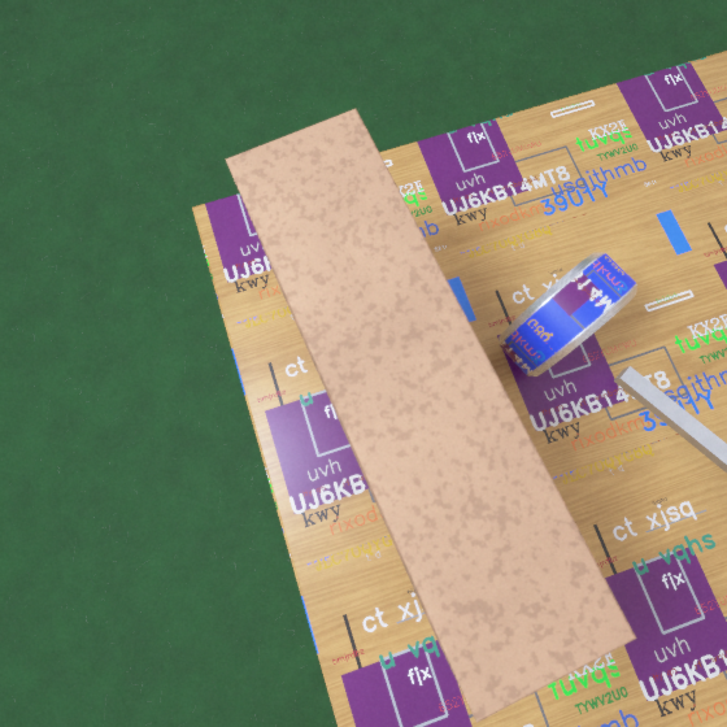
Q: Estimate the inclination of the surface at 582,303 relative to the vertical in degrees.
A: 78 degrees
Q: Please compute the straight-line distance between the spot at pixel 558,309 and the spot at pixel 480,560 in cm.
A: 16.0 cm
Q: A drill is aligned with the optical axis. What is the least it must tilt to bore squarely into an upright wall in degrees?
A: 76 degrees
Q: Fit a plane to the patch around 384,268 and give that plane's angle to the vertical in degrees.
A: 90 degrees
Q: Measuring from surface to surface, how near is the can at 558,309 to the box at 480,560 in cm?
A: 5.1 cm
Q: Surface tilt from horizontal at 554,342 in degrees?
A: 47 degrees
